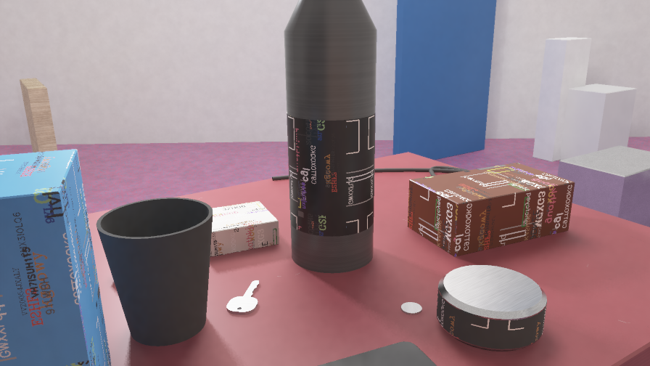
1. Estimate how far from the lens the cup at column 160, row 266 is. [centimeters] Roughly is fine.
39
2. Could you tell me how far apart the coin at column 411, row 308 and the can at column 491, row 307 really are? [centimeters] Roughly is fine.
8
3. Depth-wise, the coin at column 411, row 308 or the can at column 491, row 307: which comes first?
can
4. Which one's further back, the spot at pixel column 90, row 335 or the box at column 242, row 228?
box at column 242, row 228
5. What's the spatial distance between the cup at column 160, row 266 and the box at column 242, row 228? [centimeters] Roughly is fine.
19
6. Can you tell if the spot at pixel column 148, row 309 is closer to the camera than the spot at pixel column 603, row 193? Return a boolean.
true
